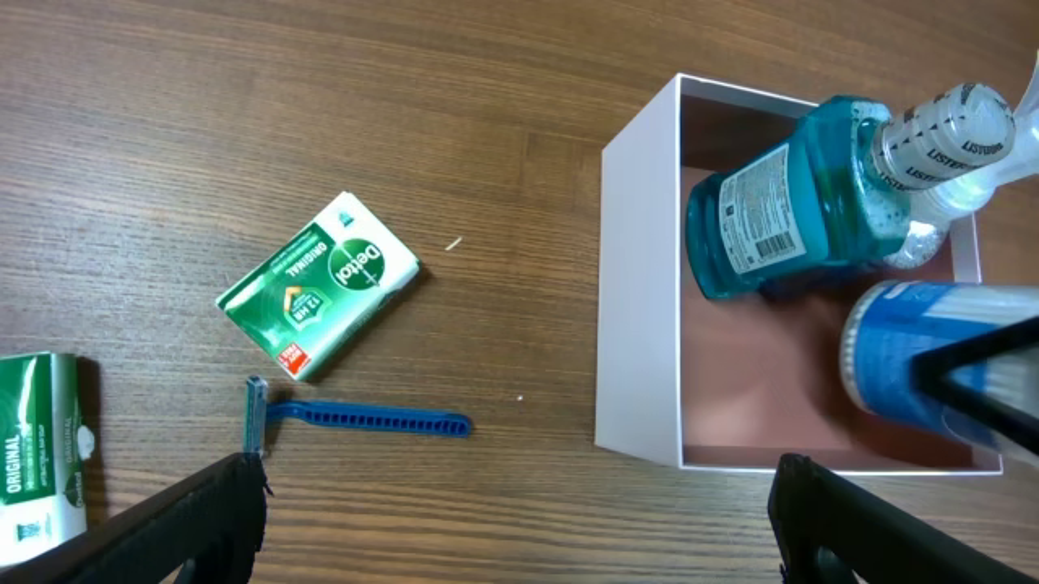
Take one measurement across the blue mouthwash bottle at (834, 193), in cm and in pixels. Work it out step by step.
Physical size ≈ 17.0 cm
Edges: (699, 280), (994, 91)
Apparent size = √((994 − 699)² + (280 − 91)²) = 350 px
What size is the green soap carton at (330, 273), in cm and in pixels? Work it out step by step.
Physical size ≈ 8.4 cm
Edges: (258, 344), (382, 224)
Apparent size = √((382 − 258)² + (344 − 224)²) = 173 px
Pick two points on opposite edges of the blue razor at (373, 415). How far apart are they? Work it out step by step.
Physical size ≈ 11.2 cm
Edges: (245, 415), (465, 415)
Apparent size = 465 − 245 = 220 px
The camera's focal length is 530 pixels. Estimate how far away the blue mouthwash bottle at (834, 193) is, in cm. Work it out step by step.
Distance = focal length × physical size ÷ apparent size = 530 × 17.0 ÷ 350 = 25.7 cm
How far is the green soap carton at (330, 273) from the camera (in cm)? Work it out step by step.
Distance = focal length × physical size ÷ apparent size = 530 × 8.4 ÷ 173 = 25.7 cm
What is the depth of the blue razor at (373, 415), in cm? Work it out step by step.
Distance = focal length × physical size ÷ apparent size = 530 × 11.2 ÷ 220 = 27.0 cm
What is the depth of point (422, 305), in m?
0.302
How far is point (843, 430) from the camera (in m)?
0.357
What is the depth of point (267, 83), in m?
0.302
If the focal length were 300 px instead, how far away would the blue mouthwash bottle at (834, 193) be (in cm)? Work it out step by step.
Distance = focal length × physical size ÷ apparent size = 300 × 17.0 ÷ 350 = 14.6 cm
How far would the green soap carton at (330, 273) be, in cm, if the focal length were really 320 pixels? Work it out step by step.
Distance = focal length × physical size ÷ apparent size = 320 × 8.4 ÷ 173 = 15.5 cm
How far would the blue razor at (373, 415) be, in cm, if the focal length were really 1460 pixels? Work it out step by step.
Distance = focal length × physical size ÷ apparent size = 1460 × 11.2 ÷ 220 = 74.3 cm
